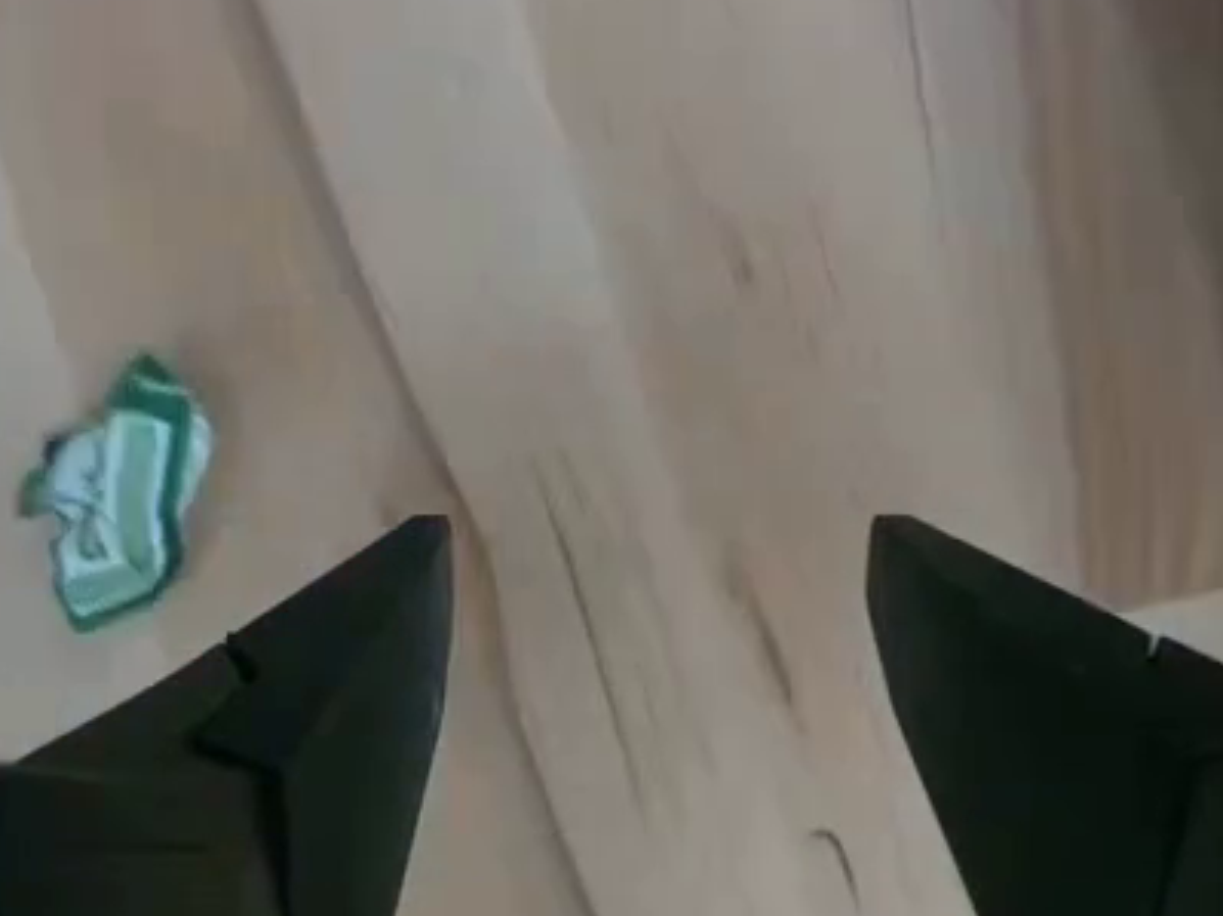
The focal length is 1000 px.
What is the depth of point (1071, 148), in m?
0.129
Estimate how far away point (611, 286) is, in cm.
14.2
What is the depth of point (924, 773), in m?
0.095
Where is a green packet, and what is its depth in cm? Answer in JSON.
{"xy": [114, 482], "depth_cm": 14.5}
